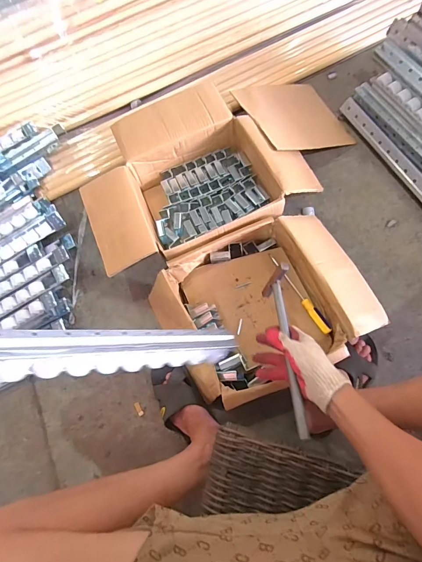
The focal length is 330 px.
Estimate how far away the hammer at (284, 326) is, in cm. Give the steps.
Edge pixels: (279, 264), (301, 439)
True size parallel to the image plane ≈ 30.5 cm
Size in the image = √((301 − 279)² + (439 − 264)²) = 176 px
Distance from the camera = focal length × true size ÷ size in the image = 330 × 30.5 ÷ 176 = 57.2 cm
